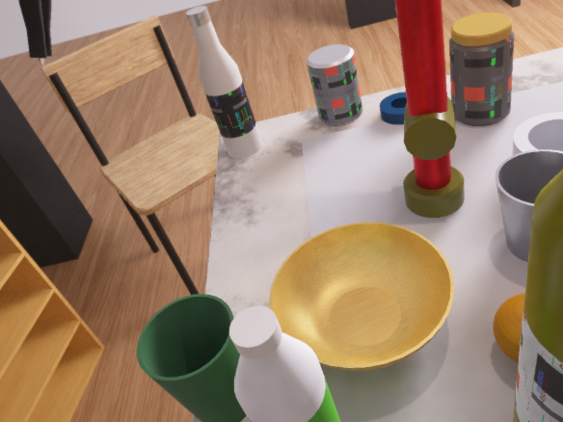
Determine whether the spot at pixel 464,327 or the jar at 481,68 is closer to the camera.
the spot at pixel 464,327
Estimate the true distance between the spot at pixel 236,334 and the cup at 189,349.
approximately 19.1 centimeters
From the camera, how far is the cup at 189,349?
approximately 47.4 centimeters
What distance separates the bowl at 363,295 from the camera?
approximately 53.0 centimeters
